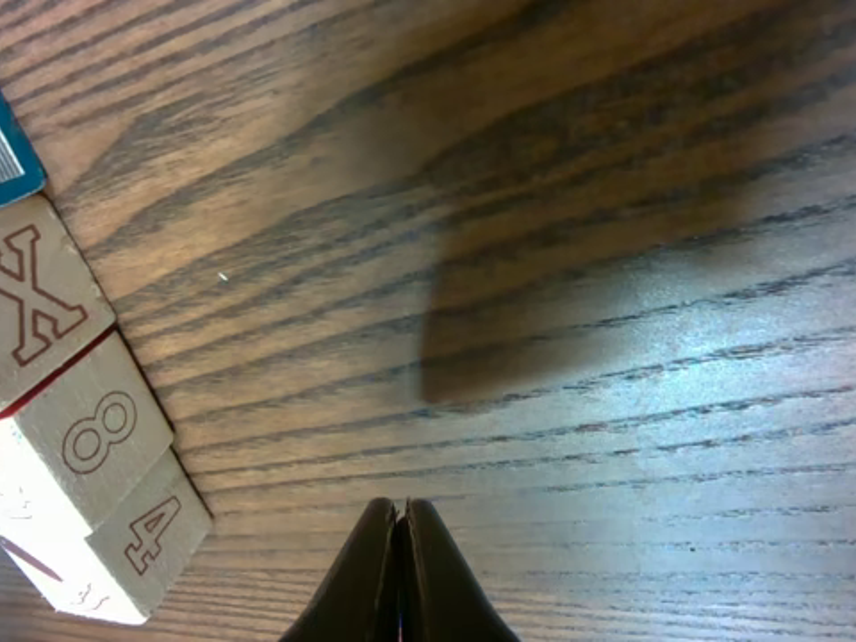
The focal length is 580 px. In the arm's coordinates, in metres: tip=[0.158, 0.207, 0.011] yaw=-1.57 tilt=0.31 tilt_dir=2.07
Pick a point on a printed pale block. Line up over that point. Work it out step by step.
Printed pale block: at (104, 576)
Where the gripper would land: (429, 437)
Offset right in the image ≈ -0.062 m
Offset up in the image ≈ -0.029 m
Image right, in the arm's axes = (cos(yaw), sin(yaw)) = (cos(-1.57), sin(-1.57)) = (0.001, -1.000)
Image up, in the arm's axes = (-sin(yaw), cos(yaw)) = (1.000, 0.001)
Move = offset right * image right + offset up * image up = -0.062 * (0.001, -1.000) + (-0.029) * (1.000, 0.001) = (-0.029, 0.062) m
Goal = tip + move = (0.158, 0.207) + (-0.029, 0.062) = (0.129, 0.269) m
Length of the move = sqrt((-0.029)^2 + 0.062^2) = 0.068 m
Lined up to begin with (within 0.02 m)? 0.068 >= 0.02, so no
